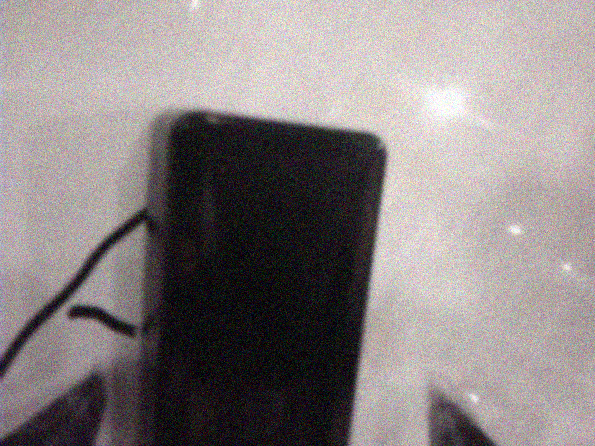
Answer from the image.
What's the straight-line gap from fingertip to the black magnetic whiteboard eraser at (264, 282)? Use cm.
Approx. 2.6 cm.

